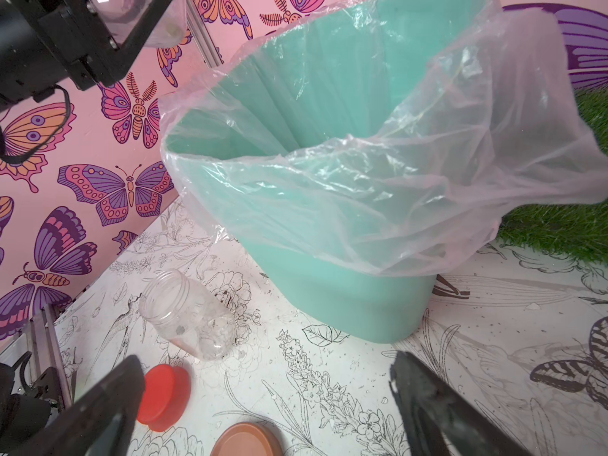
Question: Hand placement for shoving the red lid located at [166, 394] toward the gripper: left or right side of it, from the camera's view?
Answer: left

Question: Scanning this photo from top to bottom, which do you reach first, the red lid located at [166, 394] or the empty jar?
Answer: the empty jar

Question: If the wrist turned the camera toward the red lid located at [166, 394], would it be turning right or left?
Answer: left

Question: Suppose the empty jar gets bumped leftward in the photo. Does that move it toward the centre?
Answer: no

